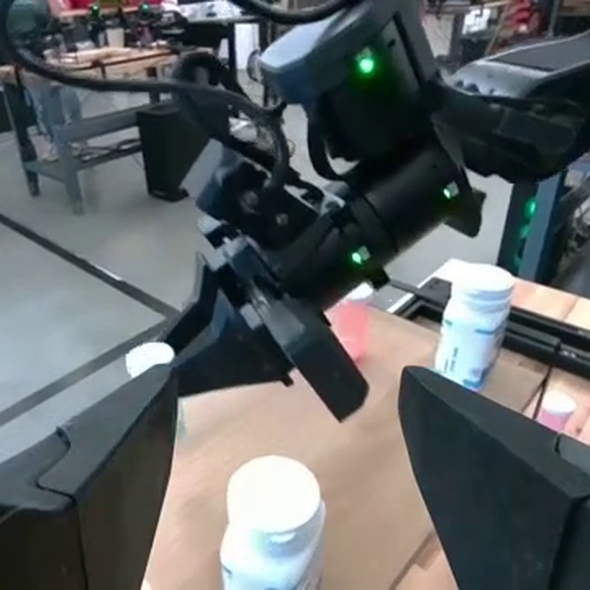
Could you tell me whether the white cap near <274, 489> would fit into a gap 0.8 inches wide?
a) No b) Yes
a)
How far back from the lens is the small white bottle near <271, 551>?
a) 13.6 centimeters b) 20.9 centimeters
b)
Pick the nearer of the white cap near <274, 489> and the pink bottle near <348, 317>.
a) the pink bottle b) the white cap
b)
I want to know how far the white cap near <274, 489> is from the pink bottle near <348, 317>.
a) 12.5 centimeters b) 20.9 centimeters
b)
